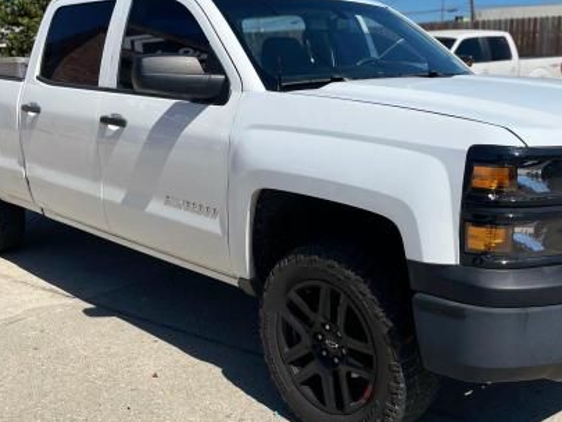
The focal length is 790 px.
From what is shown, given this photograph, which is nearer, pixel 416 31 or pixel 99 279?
pixel 416 31

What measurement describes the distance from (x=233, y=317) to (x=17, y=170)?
1.80 meters

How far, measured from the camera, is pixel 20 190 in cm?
550

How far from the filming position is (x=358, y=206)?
2954 mm

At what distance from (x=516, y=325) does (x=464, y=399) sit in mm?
1259

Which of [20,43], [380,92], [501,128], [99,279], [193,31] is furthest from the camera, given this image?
[20,43]

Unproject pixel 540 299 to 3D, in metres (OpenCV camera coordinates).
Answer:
(0.88, 0.30, 2.64)

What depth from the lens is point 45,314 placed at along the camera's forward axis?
510 cm

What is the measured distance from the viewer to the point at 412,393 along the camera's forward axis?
3050 millimetres

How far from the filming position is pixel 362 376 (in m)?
3.18

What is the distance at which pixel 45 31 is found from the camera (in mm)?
5347

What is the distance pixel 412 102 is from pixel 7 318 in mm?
3176

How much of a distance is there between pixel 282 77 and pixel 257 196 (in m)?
0.58

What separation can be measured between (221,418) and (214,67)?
1.65 metres

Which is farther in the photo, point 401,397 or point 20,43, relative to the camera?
point 20,43

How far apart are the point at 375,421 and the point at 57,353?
82.4 inches

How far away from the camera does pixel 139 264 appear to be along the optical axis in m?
6.18

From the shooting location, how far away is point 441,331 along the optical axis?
2.75 meters

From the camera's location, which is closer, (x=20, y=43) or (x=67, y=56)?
(x=67, y=56)

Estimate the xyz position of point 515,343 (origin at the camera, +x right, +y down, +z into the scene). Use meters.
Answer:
(0.81, 0.46, 2.67)

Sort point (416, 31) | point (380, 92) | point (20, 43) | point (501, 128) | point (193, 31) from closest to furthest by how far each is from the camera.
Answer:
1. point (501, 128)
2. point (380, 92)
3. point (193, 31)
4. point (416, 31)
5. point (20, 43)

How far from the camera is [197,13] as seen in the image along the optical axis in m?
3.95

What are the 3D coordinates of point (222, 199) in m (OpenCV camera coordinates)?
(-0.27, -0.05, 3.65)
